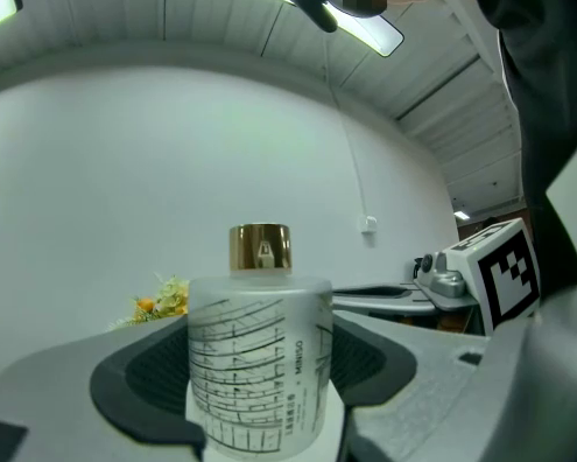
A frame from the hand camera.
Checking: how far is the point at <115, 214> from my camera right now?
40.5 cm.
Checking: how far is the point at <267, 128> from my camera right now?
75.7 cm.
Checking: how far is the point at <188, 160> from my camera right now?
55.7 cm.
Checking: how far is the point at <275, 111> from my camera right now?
81.2 cm.
